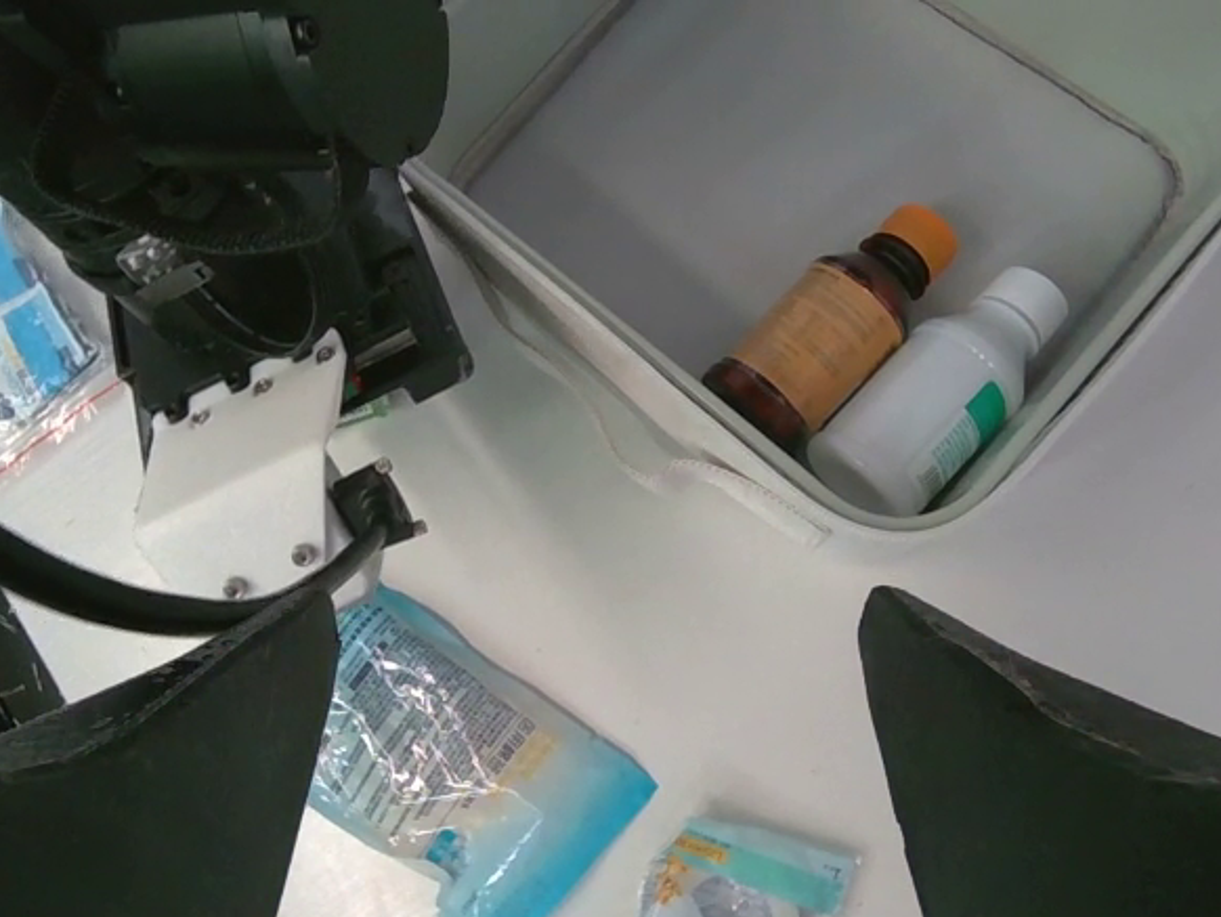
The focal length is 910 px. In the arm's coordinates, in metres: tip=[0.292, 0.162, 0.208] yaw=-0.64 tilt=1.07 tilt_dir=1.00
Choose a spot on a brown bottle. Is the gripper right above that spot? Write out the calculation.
Brown bottle: pixel (831, 330)
Where the gripper would land: (670, 641)
Offset right in the picture ≈ 0.061 m
Offset up in the picture ≈ 0.105 m
Picture right, in the arm's axes = (cos(yaw), sin(yaw)) = (cos(-0.64), sin(-0.64)) = (0.802, -0.597)
Picture up, in the arm's axes = (-sin(yaw), cos(yaw)) = (0.597, 0.802)
Move = offset right * picture right + offset up * picture up = 0.061 * (0.802, -0.597) + 0.105 * (0.597, 0.802) = (0.112, 0.048) m
Goal = tip + move = (0.292, 0.162) + (0.112, 0.048) = (0.404, 0.210) m
Length of the move = sqrt(0.112^2 + 0.048^2) = 0.122 m
Lined up (within 0.02 m)? 0.122 >= 0.02, so no
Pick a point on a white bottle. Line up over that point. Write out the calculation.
White bottle: pixel (943, 397)
Where the gripper would land: (670, 641)
Offset right in the picture ≈ 0.097 m
Offset up in the picture ≈ 0.079 m
Picture right, in the arm's axes = (cos(yaw), sin(yaw)) = (cos(-0.64), sin(-0.64)) = (0.802, -0.597)
Picture up, in the arm's axes = (-sin(yaw), cos(yaw)) = (0.597, 0.802)
Move = offset right * picture right + offset up * picture up = 0.097 * (0.802, -0.597) + 0.079 * (0.597, 0.802) = (0.125, 0.005) m
Goal = tip + move = (0.292, 0.162) + (0.125, 0.005) = (0.417, 0.167) m
Length of the move = sqrt(0.125^2 + 0.005^2) = 0.125 m
Lined up before the move (within 0.02 m)? 0.125 >= 0.02, so no
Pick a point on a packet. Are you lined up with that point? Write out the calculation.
Packet: pixel (473, 785)
Where the gripper would land: (670, 641)
Offset right in the picture ≈ -0.073 m
Offset up in the picture ≈ -0.053 m
Picture right, in the arm's axes = (cos(yaw), sin(yaw)) = (cos(-0.64), sin(-0.64)) = (0.802, -0.597)
Picture up, in the arm's axes = (-sin(yaw), cos(yaw)) = (0.597, 0.802)
Move = offset right * picture right + offset up * picture up = -0.073 * (0.802, -0.597) + (-0.053) * (0.597, 0.802) = (-0.090, 0.001) m
Goal = tip + move = (0.292, 0.162) + (-0.090, 0.001) = (0.202, 0.163) m
Length of the move = sqrt((-0.090)^2 + 0.001^2) = 0.090 m
Lined up (within 0.02 m)? 0.090 >= 0.02, so no
